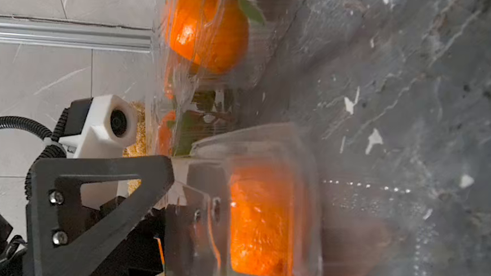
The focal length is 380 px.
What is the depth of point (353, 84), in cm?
17.1
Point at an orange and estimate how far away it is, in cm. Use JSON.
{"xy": [207, 23], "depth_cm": 20.9}
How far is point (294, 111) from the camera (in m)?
0.231
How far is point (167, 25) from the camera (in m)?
0.259
